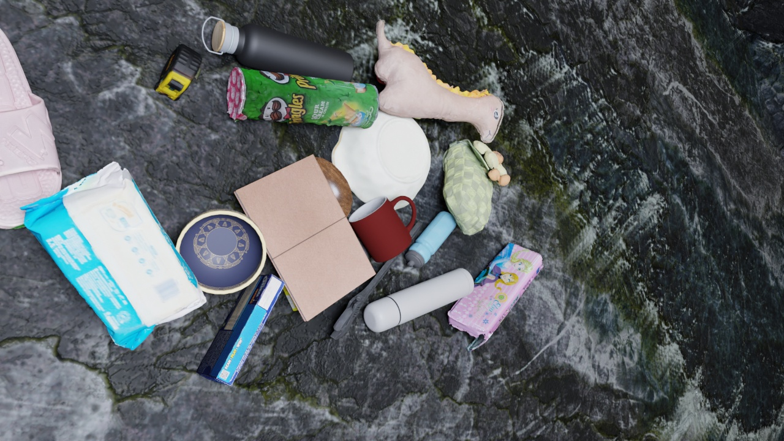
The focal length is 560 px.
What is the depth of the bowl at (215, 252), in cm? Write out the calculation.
Edge pixels: (202, 213), (246, 286)
True span ≈ 11.4 cm
Span in the image = √((246 − 202)² + (286 − 213)²) = 85 px
Depth = focal length × true span / span in the image = 560 × 11.4 / 85 = 75.1 cm
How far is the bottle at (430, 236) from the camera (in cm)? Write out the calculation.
Edge pixels: (451, 214), (408, 266)
True span ≈ 12.0 cm
Span in the image = √((451 − 408)² + (266 − 214)²) = 67 px
Depth = focal length × true span / span in the image = 560 × 12.0 / 67 = 100.3 cm
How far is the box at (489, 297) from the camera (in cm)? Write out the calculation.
Edge pixels: (542, 258), (467, 347)
True span ≈ 22.5 cm
Span in the image = √((542 − 467)² + (347 − 258)²) = 116 px
Depth = focal length × true span / span in the image = 560 × 22.5 / 116 = 108.6 cm
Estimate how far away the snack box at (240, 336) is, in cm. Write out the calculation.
Edge pixels: (271, 273), (212, 380)
True span ≈ 16.3 cm
Span in the image = √((271 − 212)² + (380 − 273)²) = 122 px
Depth = focal length × true span / span in the image = 560 × 16.3 / 122 = 74.8 cm
